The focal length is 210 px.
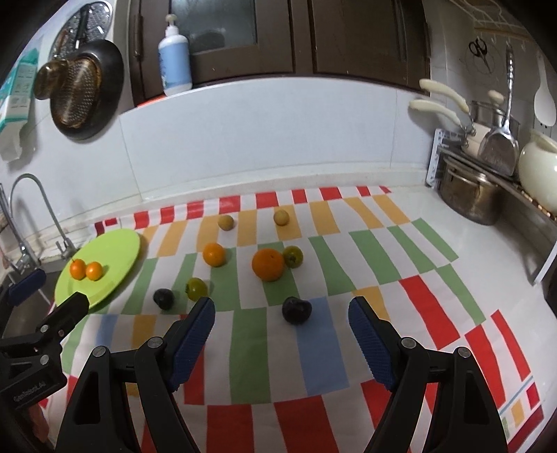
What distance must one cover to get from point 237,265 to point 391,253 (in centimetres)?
22.7

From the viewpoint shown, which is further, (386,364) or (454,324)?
(454,324)

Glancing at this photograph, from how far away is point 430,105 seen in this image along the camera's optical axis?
0.315 metres

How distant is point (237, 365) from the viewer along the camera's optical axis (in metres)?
0.179

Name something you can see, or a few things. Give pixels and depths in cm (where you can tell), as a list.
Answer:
- pot (469, 199)
- green plate (118, 251): 32.0 cm

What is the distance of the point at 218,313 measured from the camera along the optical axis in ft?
0.754

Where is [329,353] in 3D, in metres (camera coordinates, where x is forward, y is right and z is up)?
(0.185, 0.046, -0.110)

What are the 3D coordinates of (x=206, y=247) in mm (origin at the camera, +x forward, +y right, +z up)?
(287, -105, -10)

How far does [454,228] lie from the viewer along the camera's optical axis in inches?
13.03

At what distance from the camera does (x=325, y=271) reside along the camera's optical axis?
0.898ft

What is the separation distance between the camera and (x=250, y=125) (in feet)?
1.187

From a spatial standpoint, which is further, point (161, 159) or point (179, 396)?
point (161, 159)

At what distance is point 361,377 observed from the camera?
15.9cm

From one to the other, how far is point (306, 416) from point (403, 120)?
0.562m

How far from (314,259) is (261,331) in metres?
0.126

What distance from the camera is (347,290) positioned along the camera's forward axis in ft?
0.809

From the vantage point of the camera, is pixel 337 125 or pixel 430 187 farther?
pixel 430 187

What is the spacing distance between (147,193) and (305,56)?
0.459 metres
